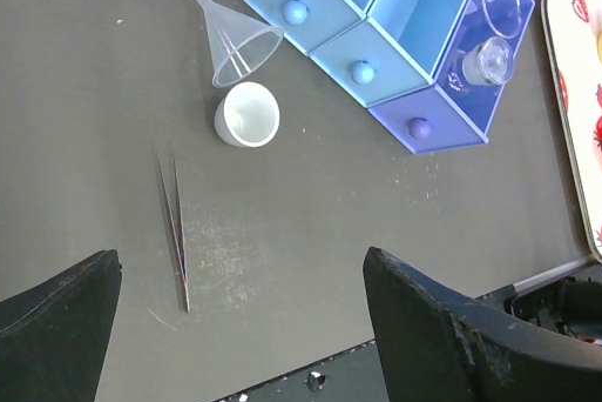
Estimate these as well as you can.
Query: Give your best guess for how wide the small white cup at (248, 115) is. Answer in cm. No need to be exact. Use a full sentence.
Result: From the image, the width of the small white cup at (248, 115) is estimated at 5 centimetres.
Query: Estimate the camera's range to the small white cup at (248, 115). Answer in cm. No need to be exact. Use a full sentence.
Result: From the viewpoint of this photo, the small white cup at (248, 115) is 35 centimetres away.
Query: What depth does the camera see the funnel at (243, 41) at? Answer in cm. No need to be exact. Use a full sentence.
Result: In camera coordinates, the funnel at (243, 41) has a depth of 32 centimetres.
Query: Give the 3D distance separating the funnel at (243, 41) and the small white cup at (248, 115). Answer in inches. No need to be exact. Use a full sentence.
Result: The funnel at (243, 41) and the small white cup at (248, 115) sit about 2 inches from each other.
